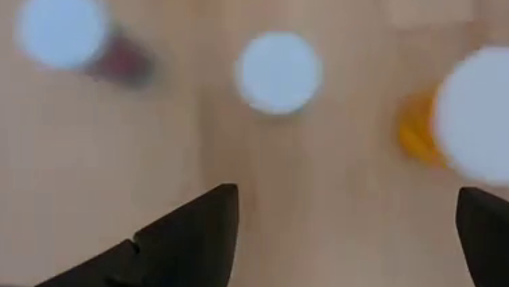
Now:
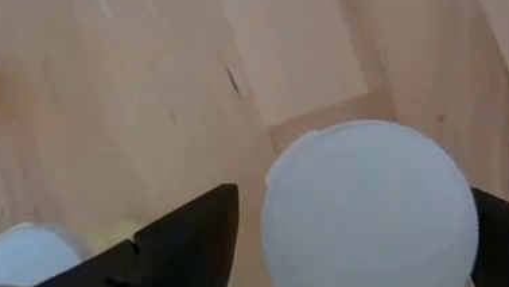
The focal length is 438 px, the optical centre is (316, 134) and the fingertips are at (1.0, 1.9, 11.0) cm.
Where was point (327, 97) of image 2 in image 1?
[444, 17]
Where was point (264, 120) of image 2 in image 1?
[395, 23]
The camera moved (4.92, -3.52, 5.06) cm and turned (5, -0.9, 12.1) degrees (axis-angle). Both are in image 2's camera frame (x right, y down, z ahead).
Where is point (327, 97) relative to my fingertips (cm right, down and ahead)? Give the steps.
Same point in image 1: (444, 17)
Lens distortion: small
Without the rotation = (444, 17) rotated by (-5, 0.9, -12.1) degrees = (426, 32)
Shift in x = 426 − 327 = 99 px
Pixels from centre = 426 − 316 = 110 px
Depth = (focal length × move right − pixels from centre × move ahead) / shift = (438 × 4.92 − 110 × 5.06) / 99 = (2154.96 − 556.6) / 99 = 1598.36 / 99 = 16.1 cm
Right of the camera = (x − centre x) × depth / focal length = (327 − 316) × 16.1 / 438 = 0.4 cm
Down from the camera = (y − centre y) × depth / focal length = (97 − 134) × 16.1 / 438 = -1.4 cm
Offset = (right, down, depth) − fingertips = (0.4, -1.4, 16.1) − (1.0, 1.9, 11.0) = (-0.6, -3.3, 5.1) cm
Between the fingers? no
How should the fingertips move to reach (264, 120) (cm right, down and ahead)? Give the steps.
Same point in image 1: (395, 23)
Lens distortion: small
Without the rotation = (395, 23) rotated by (-5, 0.9, -12.1) degrees = (380, 48)
Shift in x = 380 − 264 = 116 px
Pixels from centre = 380 − 316 = 64 px
Depth = (focal length × move right − pixels from centre × move ahead) / shift = (438 × 4.92 − 64 × 5.06) / 116 = (2154.96 − 323.84) / 116 = 1831.12 / 116 = 15.8 cm
Right of the camera = (x − centre x) × depth / focal length = (264 − 316) × 15.8 / 438 = -1.9 cm
Down from the camera = (y − centre y) × depth / focal length = (120 − 134) × 15.8 / 438 = -0.5 cm
Offset = (right, down, depth) − fingertips = (-1.9, -0.5, 15.8) − (1.0, 1.9, 11.0) = (-2.9, -2.4, 4.8) cm
Between the fingers? no
